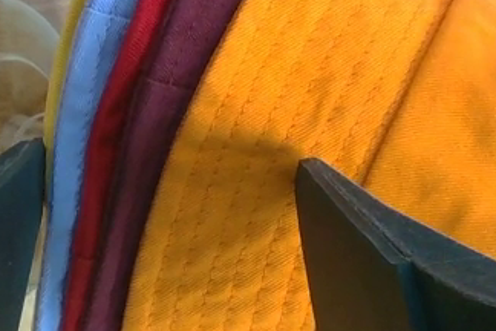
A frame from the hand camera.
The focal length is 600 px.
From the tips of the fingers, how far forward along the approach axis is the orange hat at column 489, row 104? Around 1.4 centimetres forward.
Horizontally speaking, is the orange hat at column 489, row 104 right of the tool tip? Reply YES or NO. YES.
